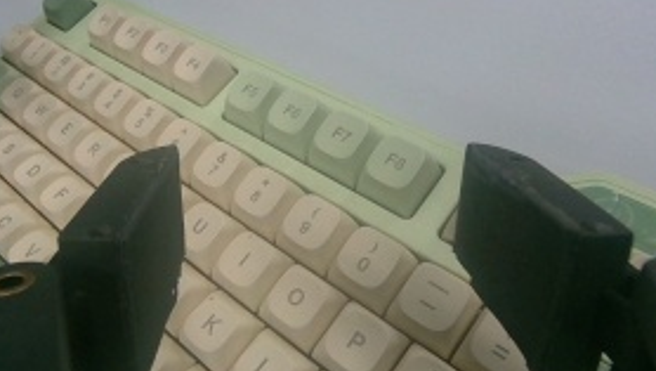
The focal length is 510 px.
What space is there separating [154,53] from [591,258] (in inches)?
6.54

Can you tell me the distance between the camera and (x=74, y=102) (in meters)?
0.191

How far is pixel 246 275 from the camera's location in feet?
0.454

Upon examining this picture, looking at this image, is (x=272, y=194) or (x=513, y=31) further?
(x=513, y=31)

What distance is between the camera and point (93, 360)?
0.236 ft

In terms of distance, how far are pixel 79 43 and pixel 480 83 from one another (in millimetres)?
171

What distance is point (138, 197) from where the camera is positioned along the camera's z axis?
0.256ft

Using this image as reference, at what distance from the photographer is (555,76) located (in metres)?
0.206

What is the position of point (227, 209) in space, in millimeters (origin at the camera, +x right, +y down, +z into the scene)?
(-31, 7, 154)

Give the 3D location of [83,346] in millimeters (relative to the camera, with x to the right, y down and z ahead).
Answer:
(-35, 23, 71)

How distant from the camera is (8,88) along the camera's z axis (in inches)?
7.91

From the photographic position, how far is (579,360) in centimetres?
7.7

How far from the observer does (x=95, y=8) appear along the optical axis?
0.227 metres

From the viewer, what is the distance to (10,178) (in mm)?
175

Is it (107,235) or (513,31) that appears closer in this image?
(107,235)

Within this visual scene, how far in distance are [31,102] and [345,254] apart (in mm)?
145

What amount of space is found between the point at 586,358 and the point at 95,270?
0.071 metres

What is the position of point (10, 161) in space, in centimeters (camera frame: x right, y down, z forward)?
(-11.6, -0.9, 17.8)

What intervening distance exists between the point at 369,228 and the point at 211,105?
3.15 inches

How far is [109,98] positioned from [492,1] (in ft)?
0.557

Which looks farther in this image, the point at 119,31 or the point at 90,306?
the point at 119,31

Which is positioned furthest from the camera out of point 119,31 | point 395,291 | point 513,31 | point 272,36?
point 272,36

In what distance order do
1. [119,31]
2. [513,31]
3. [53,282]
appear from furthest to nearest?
[513,31] → [119,31] → [53,282]
